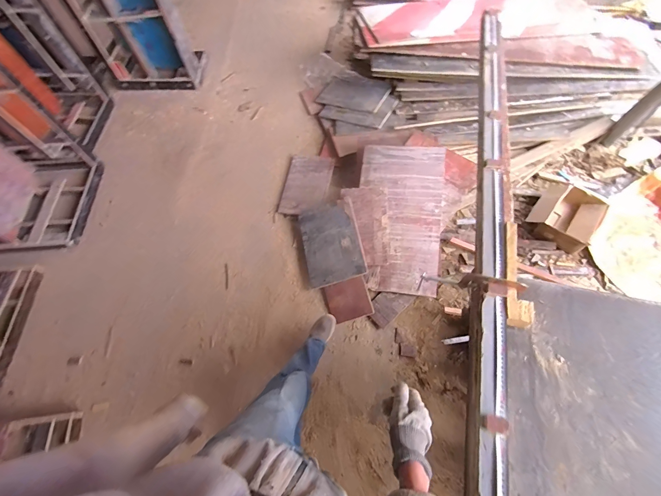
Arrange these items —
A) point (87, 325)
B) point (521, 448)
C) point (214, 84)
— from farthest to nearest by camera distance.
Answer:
point (214, 84) > point (87, 325) > point (521, 448)

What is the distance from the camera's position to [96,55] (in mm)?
2117

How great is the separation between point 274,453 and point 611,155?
2.383 m

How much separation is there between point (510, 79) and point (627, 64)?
0.659 metres

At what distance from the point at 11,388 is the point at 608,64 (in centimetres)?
359.1

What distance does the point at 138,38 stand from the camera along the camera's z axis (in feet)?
6.666

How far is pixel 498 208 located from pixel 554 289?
25.6 centimetres

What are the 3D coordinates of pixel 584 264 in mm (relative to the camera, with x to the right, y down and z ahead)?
(1264, 85, 1507)

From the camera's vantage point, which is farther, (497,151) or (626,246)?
(626,246)

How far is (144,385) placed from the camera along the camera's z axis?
1.367m

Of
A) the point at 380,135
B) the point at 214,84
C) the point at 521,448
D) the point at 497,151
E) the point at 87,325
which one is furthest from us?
the point at 214,84

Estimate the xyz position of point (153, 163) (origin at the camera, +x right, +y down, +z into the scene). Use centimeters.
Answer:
(-112.8, -54.0, 193.0)

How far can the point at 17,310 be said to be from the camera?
4.685ft

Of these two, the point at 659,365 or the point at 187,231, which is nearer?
the point at 659,365

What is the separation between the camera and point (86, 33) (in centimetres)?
191.2

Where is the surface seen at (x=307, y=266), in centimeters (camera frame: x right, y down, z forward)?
(-12.3, 10.0, 164.0)

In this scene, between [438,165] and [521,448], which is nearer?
[521,448]

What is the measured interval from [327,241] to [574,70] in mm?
1836

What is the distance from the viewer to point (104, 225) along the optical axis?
68.36 inches

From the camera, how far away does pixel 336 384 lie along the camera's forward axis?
1418 millimetres

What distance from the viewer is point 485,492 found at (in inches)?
23.11

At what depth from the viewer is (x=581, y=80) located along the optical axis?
1840 mm

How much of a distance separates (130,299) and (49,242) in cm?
57.6
